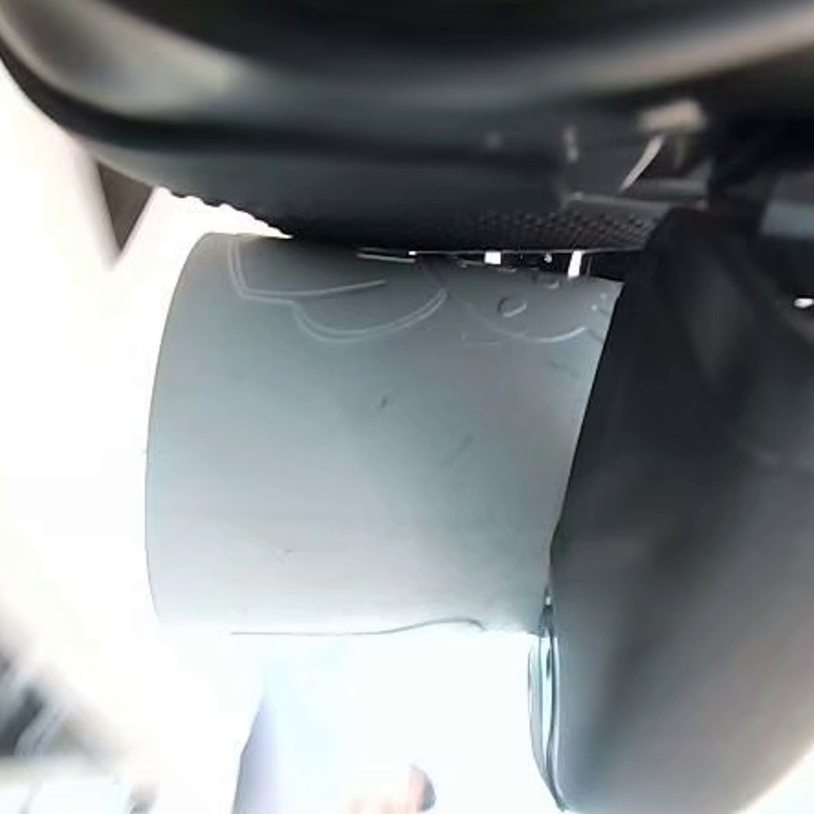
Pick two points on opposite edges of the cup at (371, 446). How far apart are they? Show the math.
Physical size ~ 5.4 cm
Edges: (348, 629), (395, 265)
Size in the image = sqrt((395 - 348)**2 + (629 - 265)**2) = 367 px
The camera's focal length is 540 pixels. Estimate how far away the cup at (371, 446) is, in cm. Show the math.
Depth = focal length * physical size / size in the image = 540 * 5.4 / 367 = 7.9 cm
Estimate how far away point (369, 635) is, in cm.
7.9
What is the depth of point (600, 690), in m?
0.068
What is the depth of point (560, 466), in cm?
7.7
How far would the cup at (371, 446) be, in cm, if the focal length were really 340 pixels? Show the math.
Depth = focal length * physical size / size in the image = 340 * 5.4 / 367 = 5.0 cm
